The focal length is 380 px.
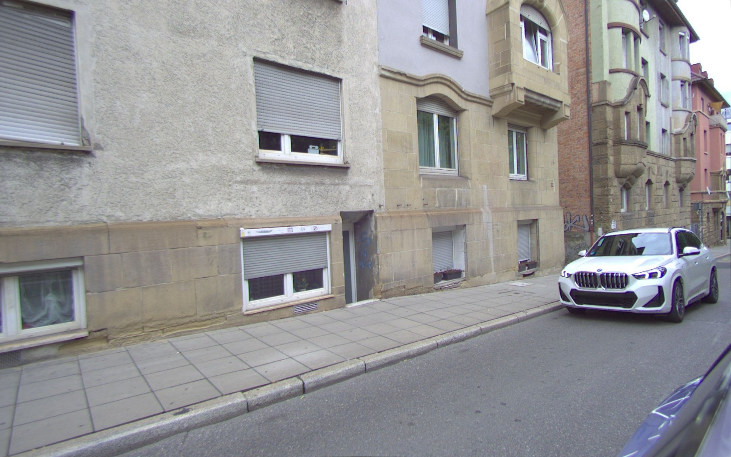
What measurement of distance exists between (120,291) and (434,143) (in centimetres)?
752

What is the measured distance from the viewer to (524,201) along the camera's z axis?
12.1 metres

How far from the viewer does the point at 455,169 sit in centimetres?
1028

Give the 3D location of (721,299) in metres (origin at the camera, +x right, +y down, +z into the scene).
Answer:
(7.59, 1.54, 7.95)

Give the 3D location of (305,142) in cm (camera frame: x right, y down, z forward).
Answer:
(-150, -214, 1026)

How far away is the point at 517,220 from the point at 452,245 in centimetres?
275

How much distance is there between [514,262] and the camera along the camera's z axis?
37.6ft

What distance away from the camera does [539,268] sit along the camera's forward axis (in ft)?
40.9

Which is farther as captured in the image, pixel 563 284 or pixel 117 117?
pixel 563 284

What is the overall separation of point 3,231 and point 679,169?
32878 mm

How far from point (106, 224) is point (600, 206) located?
61.7 feet

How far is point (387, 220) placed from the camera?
8109 mm

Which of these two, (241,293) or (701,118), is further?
(701,118)

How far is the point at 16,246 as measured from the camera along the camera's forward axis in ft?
14.3

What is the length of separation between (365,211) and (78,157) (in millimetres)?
4946

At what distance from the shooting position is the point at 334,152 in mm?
7662

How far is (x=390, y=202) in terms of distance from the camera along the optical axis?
327 inches

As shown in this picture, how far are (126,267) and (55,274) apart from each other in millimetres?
798

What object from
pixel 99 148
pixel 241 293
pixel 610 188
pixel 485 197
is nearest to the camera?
pixel 99 148

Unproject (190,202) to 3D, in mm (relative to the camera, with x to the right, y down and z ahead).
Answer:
(-2542, -318, 5661)

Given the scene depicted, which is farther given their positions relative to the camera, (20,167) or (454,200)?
(454,200)

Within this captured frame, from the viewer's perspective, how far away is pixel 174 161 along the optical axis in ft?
18.1

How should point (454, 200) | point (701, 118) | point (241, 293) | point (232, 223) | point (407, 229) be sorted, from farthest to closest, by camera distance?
point (701, 118), point (241, 293), point (454, 200), point (407, 229), point (232, 223)
